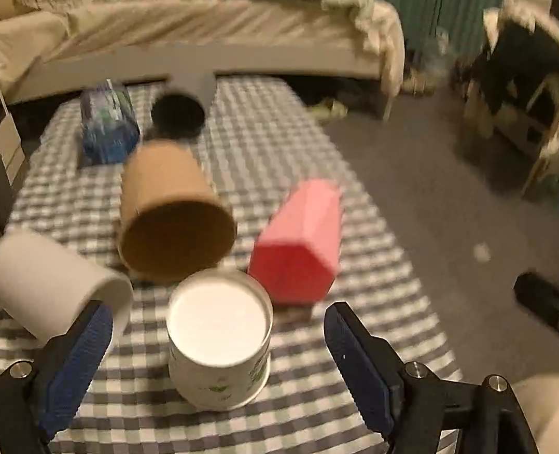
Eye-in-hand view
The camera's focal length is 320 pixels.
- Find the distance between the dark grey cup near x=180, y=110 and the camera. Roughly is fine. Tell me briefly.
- Roughly 0.37 m.
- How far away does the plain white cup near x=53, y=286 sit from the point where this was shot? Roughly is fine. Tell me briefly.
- Depth: 0.15 m.
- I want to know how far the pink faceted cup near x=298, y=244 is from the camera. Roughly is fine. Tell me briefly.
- Maybe 0.21 m.
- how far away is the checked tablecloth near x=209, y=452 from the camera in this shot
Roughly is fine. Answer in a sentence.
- That's 0.17 m.
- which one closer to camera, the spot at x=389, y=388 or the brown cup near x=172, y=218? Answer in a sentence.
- The spot at x=389, y=388 is the nearer one.
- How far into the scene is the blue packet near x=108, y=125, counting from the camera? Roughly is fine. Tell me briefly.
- Maybe 0.29 m.
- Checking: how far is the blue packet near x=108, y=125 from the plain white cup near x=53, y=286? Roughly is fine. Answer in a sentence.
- That's roughly 0.21 m.
